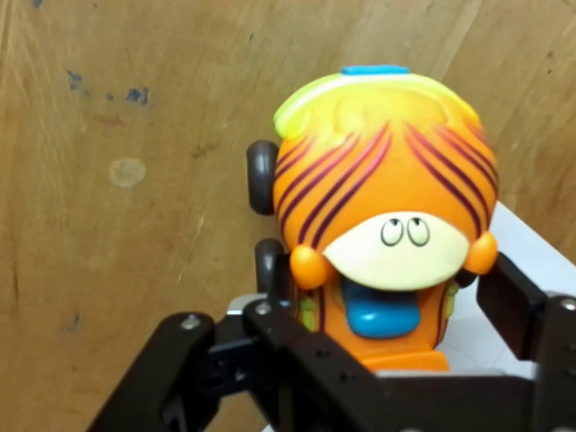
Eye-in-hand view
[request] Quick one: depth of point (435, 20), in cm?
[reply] 19.0cm.
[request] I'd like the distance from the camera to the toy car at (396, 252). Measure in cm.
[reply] 12.9cm.
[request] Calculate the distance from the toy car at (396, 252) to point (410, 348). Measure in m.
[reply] 0.041m.
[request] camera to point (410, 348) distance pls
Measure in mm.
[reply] 149mm.
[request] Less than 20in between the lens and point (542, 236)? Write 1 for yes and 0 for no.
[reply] 1
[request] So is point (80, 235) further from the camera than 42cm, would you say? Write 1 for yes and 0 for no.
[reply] 0
